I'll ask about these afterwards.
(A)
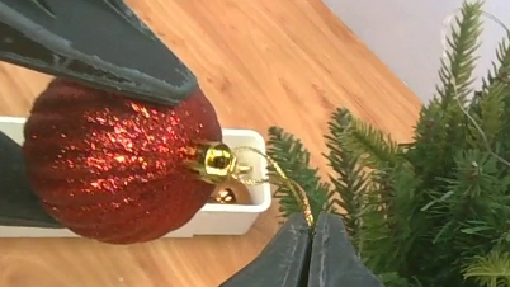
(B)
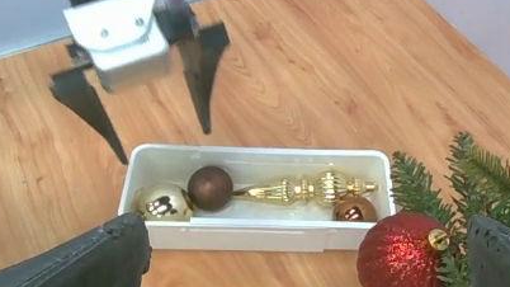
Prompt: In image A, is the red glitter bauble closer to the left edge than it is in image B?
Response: yes

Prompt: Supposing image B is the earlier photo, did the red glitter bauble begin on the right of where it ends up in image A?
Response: yes

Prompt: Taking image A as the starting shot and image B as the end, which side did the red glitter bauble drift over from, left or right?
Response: left

